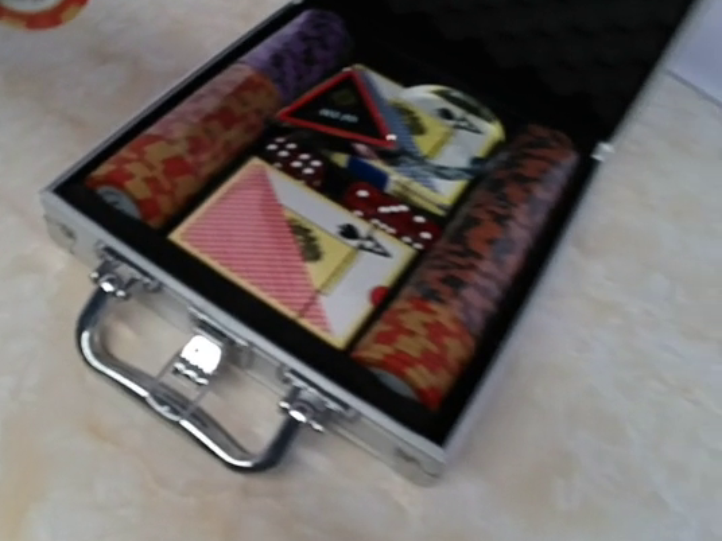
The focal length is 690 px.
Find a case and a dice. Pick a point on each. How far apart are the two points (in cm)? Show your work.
Case: pixel (558, 35), depth ≈ 31.9 cm
Dice: pixel (400, 220), depth ≈ 32.1 cm
Difference across the image ≈ 12.4 cm
Depth difference = 32.1 - 31.9 = 0.2 cm
Straight-line distance = sqrt(difference across the image^2 + depth difference^2) = sqrt(12.4^2 + 0.2^2) = 12.4 cm
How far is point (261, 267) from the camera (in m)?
0.289
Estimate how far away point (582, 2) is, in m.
0.296
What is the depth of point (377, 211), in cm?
32.3
